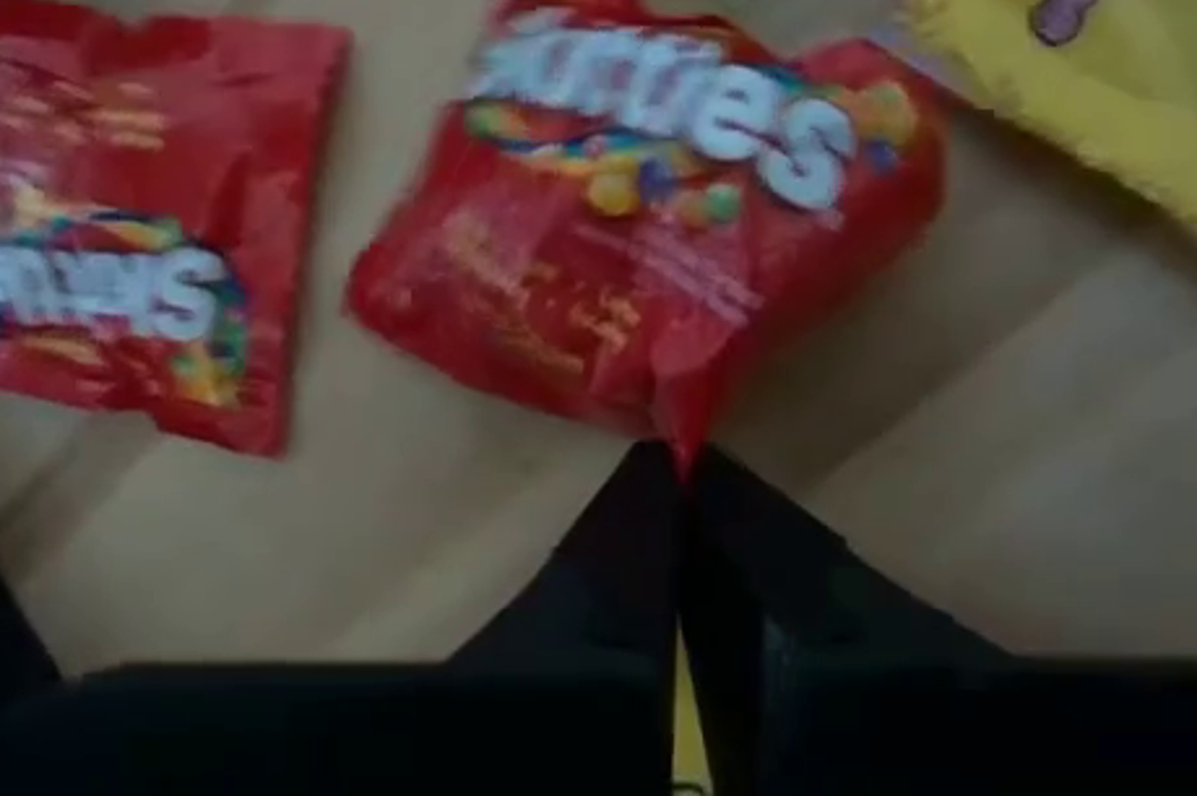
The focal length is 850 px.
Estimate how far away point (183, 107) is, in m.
0.136
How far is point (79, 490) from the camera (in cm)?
14.8
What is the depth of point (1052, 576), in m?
0.104
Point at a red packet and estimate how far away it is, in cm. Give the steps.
Pixel: (100, 219)
Edges: (63, 401), (124, 23)
Size in the image = sqrt((124 - 63)^2 + (401 - 23)^2) = 383 px
True size ≈ 6.5 cm
Distance = focal length * true size / size in the image = 850 * 6.5 / 383 = 14.4 cm
